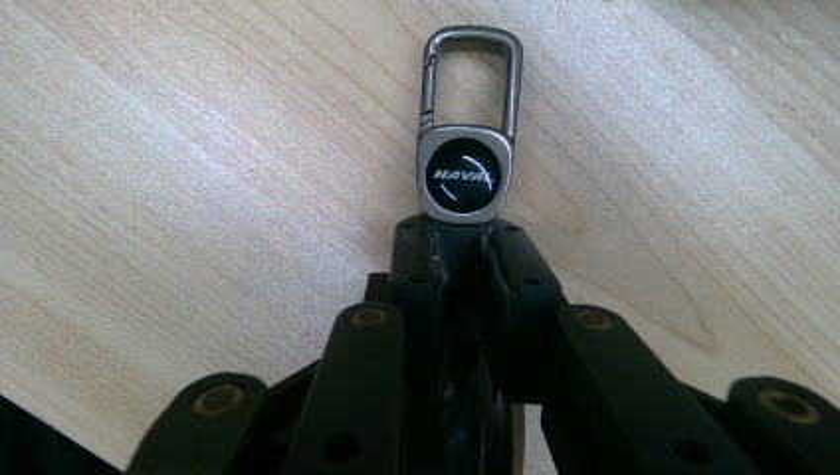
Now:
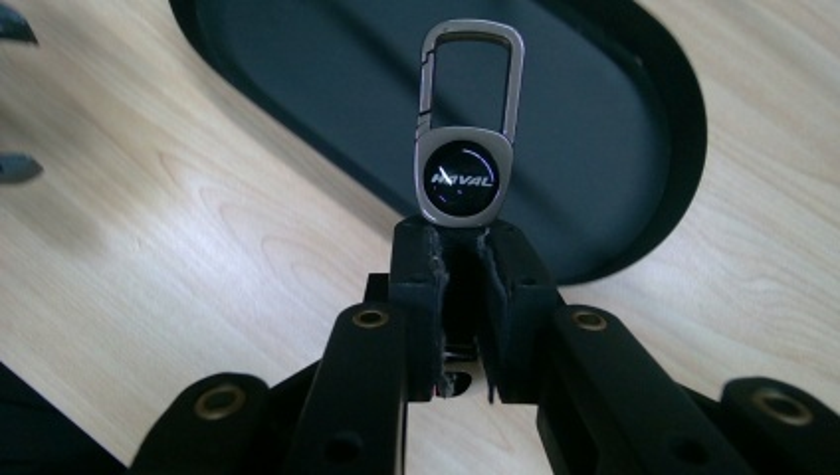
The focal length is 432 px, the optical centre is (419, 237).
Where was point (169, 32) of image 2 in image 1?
out of view
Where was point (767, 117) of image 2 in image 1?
out of view
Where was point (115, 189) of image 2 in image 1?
out of view
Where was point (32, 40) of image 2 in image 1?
out of view
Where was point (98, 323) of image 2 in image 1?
out of view
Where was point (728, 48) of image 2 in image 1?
out of view
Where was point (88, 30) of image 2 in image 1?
out of view
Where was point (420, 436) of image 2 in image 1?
hidden
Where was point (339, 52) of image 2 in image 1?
out of view
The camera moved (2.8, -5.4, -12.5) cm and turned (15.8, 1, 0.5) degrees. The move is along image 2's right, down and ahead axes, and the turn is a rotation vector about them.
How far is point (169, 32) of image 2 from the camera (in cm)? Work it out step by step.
In image 1: out of view, so can't triangulate
Estimated depth: about 24.0 cm
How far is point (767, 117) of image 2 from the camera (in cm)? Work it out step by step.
In image 1: out of view, so can't triangulate
Estimated depth: about 24.0 cm
